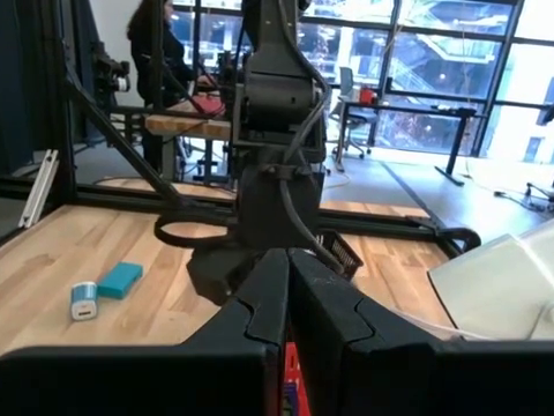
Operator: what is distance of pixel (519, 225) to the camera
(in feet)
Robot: 9.9
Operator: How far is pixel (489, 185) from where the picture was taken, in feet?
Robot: 12.7
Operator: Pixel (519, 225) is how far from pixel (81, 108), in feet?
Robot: 10.8
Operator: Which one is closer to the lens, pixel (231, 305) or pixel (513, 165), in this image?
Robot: pixel (231, 305)
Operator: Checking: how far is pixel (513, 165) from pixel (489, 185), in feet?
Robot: 3.1
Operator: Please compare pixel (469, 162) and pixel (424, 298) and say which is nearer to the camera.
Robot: pixel (424, 298)
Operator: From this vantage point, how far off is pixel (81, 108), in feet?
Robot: 2.1
